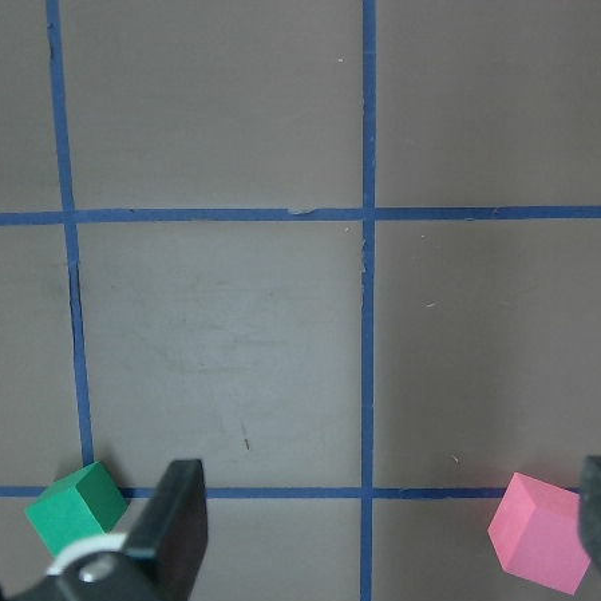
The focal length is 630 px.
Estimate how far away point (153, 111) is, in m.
0.482
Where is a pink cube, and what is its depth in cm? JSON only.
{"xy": [533, 525], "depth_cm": 46.9}
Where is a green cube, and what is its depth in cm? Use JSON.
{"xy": [82, 505], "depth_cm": 48.2}
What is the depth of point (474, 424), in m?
0.525
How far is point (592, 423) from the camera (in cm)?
52.3
